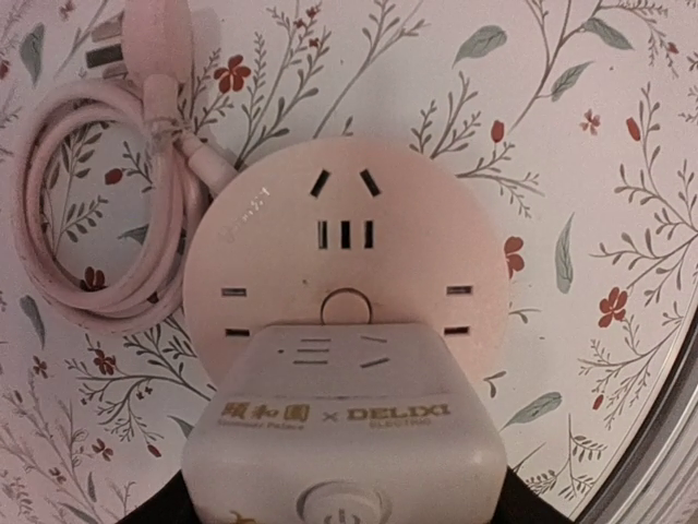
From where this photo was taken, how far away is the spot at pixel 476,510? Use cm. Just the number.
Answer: 5.2
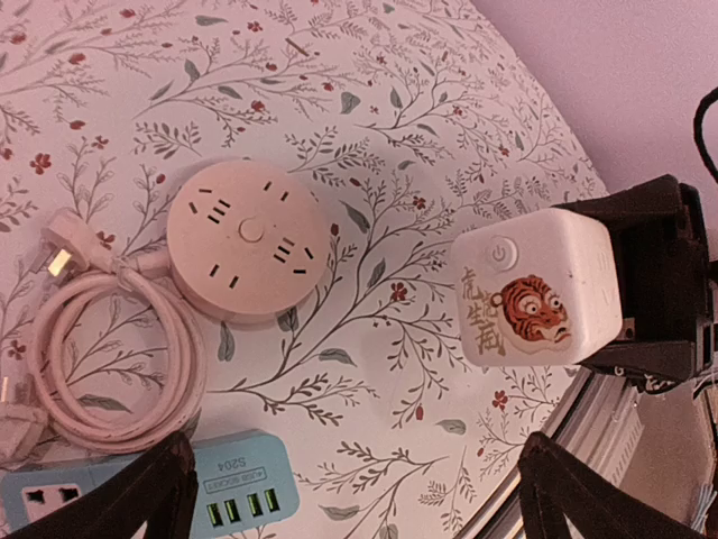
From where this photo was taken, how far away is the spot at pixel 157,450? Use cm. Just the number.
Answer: 7.9
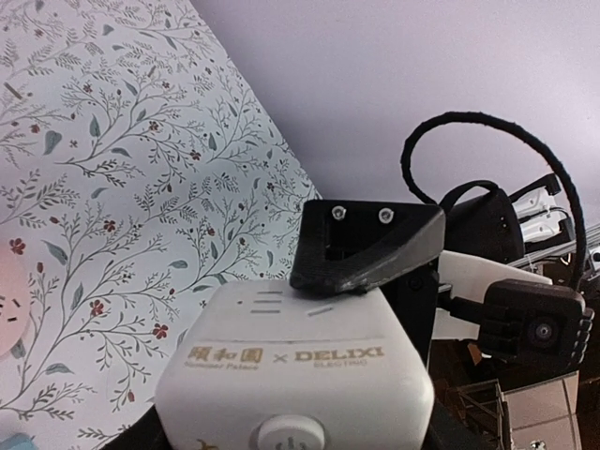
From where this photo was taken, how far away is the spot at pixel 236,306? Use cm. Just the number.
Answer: 8.2
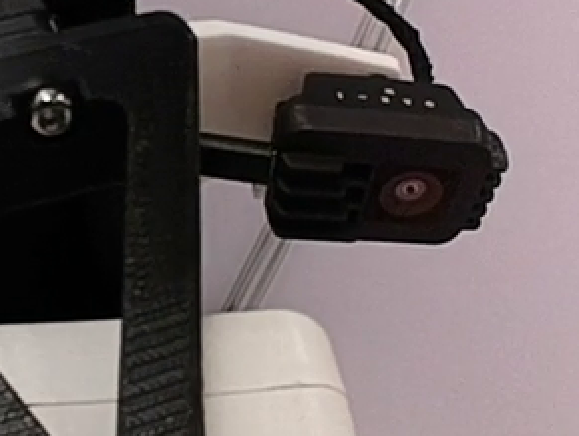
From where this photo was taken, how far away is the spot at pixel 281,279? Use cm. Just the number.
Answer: 88.2
